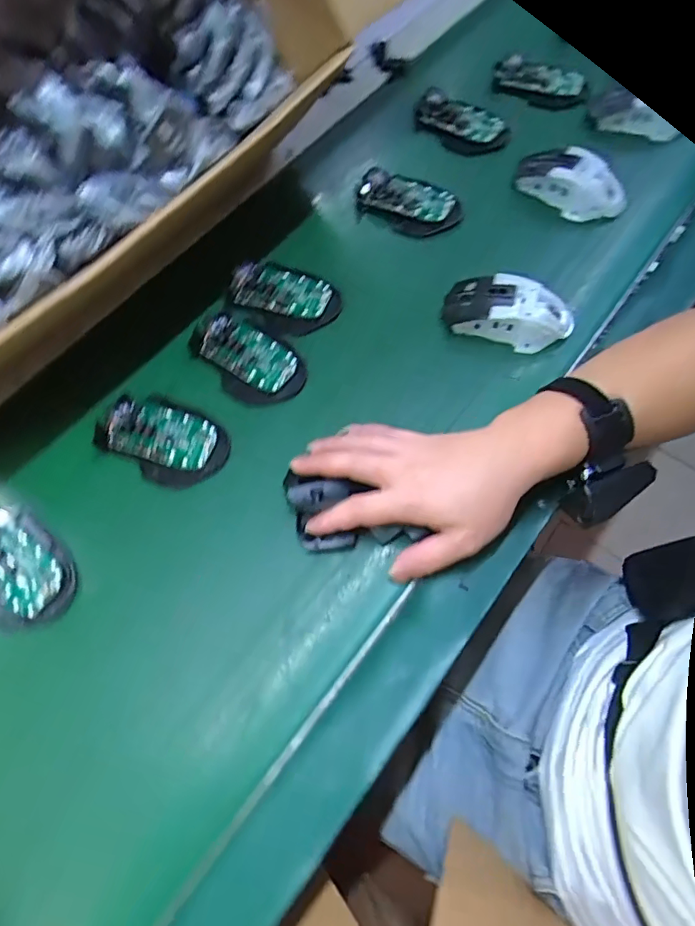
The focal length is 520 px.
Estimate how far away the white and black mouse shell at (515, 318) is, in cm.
49.0
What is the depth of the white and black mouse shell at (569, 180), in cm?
54.9
